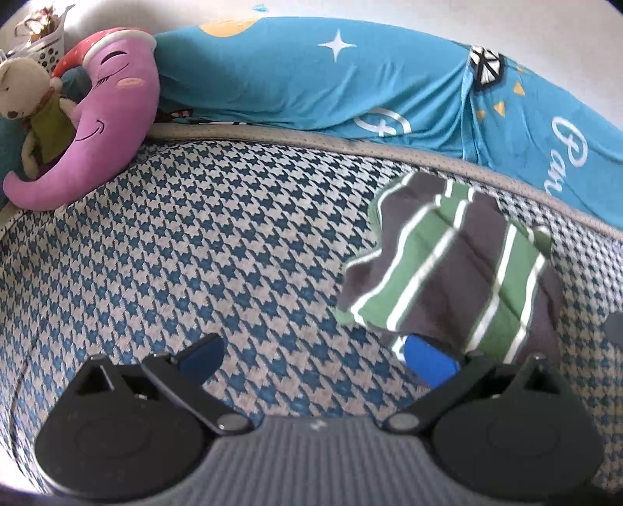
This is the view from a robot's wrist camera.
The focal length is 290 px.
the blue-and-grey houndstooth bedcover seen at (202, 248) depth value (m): 0.262
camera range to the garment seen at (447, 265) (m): 0.175
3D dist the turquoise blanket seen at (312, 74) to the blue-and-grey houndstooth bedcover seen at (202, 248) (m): 0.272
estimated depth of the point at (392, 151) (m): 0.348
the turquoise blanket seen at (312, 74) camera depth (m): 0.328
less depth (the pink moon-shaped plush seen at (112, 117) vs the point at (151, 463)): point at (151, 463)
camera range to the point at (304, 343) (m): 0.215
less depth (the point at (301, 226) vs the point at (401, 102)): point at (301, 226)
